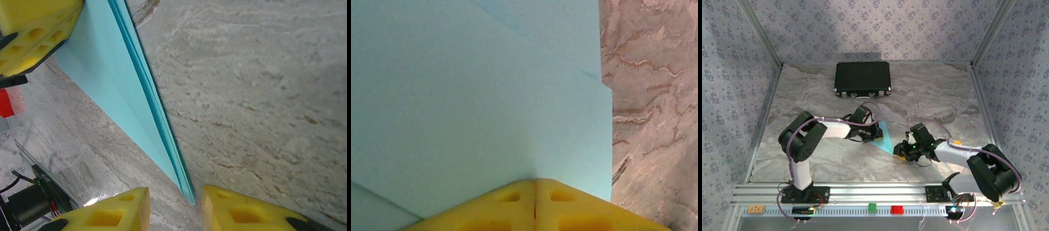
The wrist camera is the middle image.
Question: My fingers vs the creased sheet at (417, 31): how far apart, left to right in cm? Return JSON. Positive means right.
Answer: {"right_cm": -1.9}

